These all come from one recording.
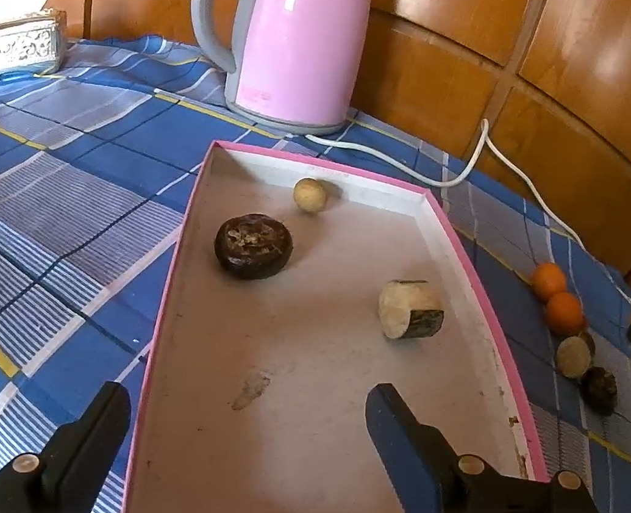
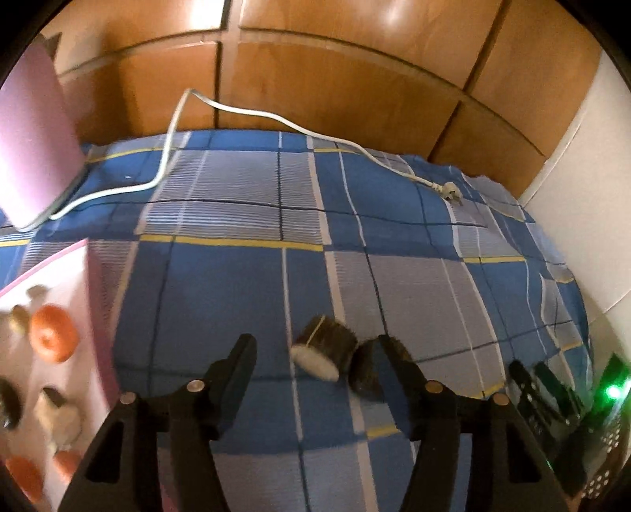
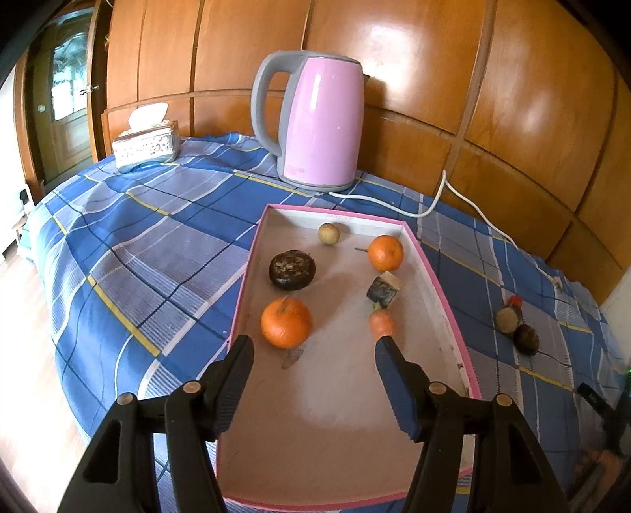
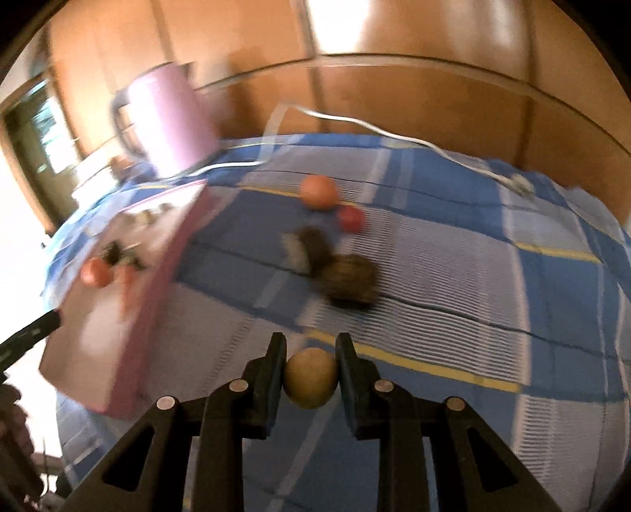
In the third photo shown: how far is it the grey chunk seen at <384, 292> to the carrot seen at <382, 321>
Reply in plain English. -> That's roughly 2.8 centimeters.
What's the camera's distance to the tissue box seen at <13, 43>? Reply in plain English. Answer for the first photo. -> Looks like 35.3 centimeters.
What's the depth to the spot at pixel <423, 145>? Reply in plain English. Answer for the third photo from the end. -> I'd estimate 37.3 centimeters.
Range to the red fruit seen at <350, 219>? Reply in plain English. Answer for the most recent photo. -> Estimated at 21.9 centimeters.
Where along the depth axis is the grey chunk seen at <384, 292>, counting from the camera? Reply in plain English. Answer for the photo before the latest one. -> Roughly 21.2 centimeters from the viewpoint.
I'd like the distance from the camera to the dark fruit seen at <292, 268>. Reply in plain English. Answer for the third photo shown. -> 22.5 centimeters.
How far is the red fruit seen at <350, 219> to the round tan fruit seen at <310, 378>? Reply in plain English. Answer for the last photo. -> About 16.1 centimeters apart.
